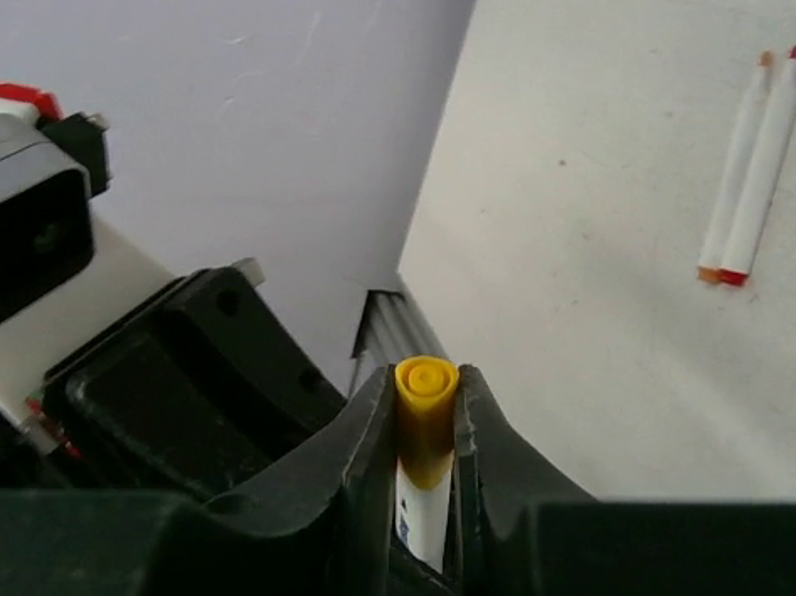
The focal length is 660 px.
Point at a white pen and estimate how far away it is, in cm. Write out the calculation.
Pixel: (753, 105)
Edge pixels: (705, 281), (767, 50)
Apparent size = √((767 − 705)² + (281 − 50)²) = 239 px
Real size ≈ 11.4 cm
Distance = focal length × real size ÷ apparent size = 660 × 11.4 ÷ 239 = 31.5 cm
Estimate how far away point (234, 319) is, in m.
0.186
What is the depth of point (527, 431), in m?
0.476
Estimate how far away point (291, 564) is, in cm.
4.9
